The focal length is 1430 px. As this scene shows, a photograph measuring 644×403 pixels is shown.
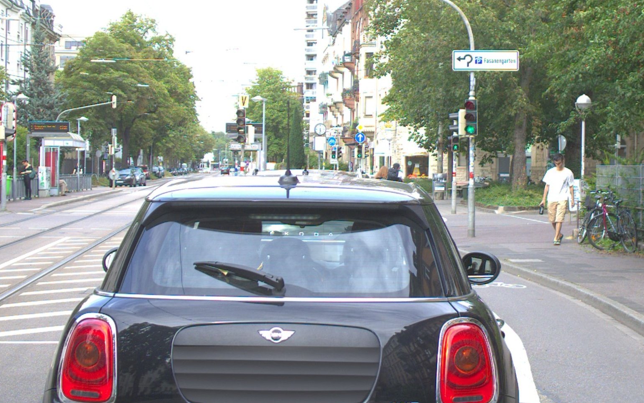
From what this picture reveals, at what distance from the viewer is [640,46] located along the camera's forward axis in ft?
63.4

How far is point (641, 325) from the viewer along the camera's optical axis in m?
14.0

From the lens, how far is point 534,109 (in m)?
54.1

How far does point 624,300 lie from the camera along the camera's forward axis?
51.3ft

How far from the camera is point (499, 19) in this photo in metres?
51.5

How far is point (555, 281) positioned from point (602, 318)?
14.3ft

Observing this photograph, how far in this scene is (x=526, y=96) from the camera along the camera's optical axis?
5231cm

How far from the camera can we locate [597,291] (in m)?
16.8

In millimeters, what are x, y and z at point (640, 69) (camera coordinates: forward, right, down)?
(19555, 4356, -1790)

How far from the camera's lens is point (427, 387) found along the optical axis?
4.66 m

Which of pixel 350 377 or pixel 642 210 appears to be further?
pixel 642 210

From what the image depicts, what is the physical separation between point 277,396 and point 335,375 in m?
0.21

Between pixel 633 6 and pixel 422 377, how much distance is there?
14259mm

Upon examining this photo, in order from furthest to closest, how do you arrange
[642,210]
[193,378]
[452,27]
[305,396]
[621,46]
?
[452,27]
[642,210]
[621,46]
[305,396]
[193,378]

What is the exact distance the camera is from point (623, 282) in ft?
59.3

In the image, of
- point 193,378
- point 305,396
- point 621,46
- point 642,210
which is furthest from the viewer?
point 642,210

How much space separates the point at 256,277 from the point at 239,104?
40.8 metres

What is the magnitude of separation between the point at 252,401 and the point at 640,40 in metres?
15.1

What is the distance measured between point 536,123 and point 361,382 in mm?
50284

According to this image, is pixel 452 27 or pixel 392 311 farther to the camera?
pixel 452 27

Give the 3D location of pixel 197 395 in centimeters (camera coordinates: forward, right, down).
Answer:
(447, -39, 60)

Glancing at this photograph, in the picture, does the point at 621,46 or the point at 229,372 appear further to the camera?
the point at 621,46

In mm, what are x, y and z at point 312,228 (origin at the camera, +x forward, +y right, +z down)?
(5061, -34, 93)
